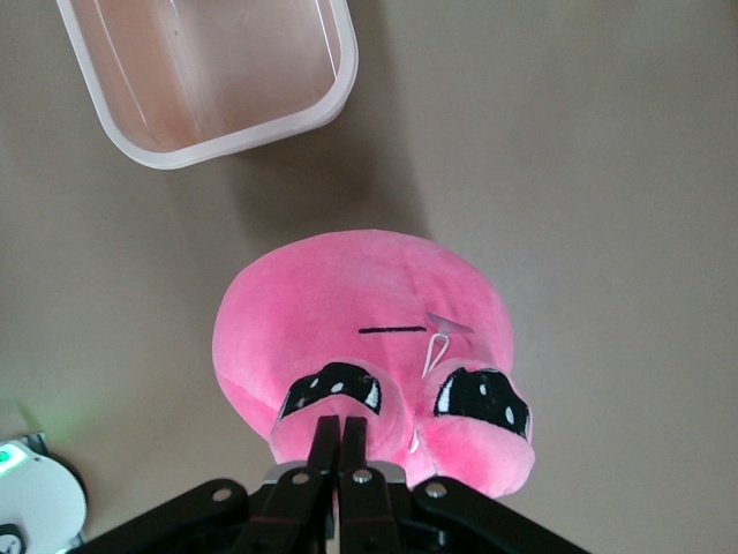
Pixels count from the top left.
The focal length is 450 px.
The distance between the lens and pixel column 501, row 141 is 19.7 inches.
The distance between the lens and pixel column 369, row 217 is 20.8 inches.
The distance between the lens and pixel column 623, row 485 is 21.9 inches.
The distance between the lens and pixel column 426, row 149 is 20.0 inches.
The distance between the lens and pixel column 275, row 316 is 8.9 inches.
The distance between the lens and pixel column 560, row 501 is 22.3 inches.
